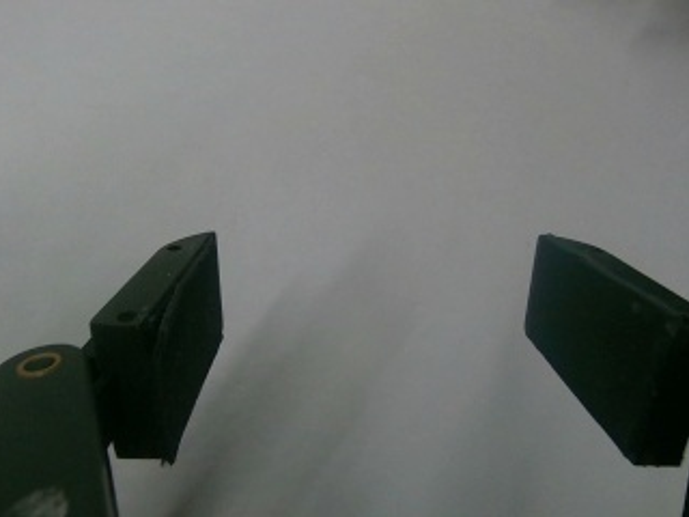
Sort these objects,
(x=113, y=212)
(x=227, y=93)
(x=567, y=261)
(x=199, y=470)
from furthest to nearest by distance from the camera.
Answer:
(x=227, y=93), (x=113, y=212), (x=199, y=470), (x=567, y=261)

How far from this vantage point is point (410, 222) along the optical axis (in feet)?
0.530

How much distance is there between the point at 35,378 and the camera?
6.1 cm

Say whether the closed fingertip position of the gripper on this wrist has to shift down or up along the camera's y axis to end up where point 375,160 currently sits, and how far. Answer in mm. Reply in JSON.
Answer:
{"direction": "up", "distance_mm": 42}

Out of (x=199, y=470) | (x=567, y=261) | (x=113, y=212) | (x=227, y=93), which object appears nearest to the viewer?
(x=567, y=261)

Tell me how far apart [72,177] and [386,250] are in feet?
0.341

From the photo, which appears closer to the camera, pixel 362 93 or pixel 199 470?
pixel 199 470

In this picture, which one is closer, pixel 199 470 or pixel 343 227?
pixel 199 470

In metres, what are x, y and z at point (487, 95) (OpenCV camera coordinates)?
(0.060, -0.069, 0.199)

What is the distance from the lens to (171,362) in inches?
2.78

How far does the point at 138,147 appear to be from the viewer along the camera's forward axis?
155 millimetres

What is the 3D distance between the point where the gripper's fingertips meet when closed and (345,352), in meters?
0.032

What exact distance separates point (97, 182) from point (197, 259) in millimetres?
84

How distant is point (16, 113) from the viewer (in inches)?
5.97

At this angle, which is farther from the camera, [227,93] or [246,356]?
[227,93]

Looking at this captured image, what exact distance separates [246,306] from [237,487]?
4.8 centimetres

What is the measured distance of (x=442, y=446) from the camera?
0.427 feet

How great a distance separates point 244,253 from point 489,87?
13.0 cm

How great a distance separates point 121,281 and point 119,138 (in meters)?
0.053

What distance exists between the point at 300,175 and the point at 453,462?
102mm

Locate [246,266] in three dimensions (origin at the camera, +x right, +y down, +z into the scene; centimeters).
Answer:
(-3.0, 0.2, 14.3)

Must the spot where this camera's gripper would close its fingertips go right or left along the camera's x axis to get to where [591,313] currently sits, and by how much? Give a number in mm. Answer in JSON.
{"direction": "right", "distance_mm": 38}

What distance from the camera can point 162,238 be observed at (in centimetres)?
14.1

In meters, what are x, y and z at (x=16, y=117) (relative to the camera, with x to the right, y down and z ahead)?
(-0.111, -0.047, 0.151)

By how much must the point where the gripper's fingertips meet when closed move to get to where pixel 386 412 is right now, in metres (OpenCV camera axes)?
(0.006, 0.037, 0.018)

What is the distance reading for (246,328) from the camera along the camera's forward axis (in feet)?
0.440

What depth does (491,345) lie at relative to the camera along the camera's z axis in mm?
147
